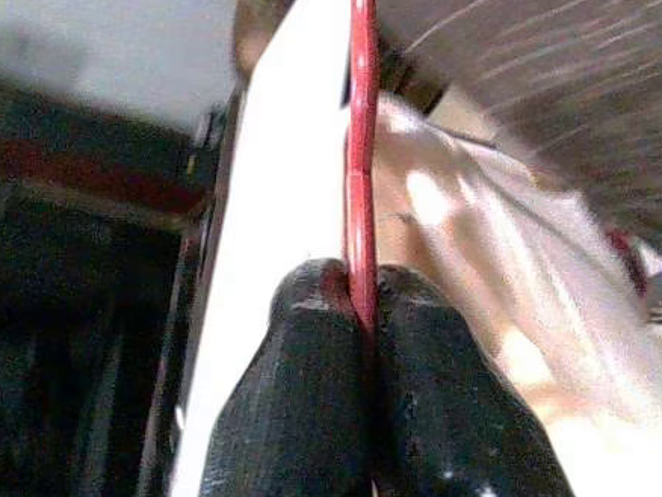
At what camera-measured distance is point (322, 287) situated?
84 mm

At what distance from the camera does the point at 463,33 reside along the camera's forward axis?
1.139 feet

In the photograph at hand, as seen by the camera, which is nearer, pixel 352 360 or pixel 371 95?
pixel 352 360

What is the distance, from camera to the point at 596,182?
1.351 ft

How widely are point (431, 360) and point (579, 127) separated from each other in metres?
0.337

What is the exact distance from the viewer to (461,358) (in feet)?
0.224

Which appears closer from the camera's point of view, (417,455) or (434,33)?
(417,455)

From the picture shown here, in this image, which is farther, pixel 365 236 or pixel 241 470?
pixel 365 236

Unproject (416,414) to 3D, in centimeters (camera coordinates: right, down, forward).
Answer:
(0.9, 1.7, 6.3)

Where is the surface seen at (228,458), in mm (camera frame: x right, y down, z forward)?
(-10, 21, 60)

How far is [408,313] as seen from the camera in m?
0.076

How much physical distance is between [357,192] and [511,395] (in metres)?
0.038

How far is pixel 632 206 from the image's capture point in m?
0.413

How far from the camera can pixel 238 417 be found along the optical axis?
0.064 m

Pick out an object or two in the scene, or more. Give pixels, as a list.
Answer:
- thin red hanger (363, 53)

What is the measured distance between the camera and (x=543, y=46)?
1.041 ft
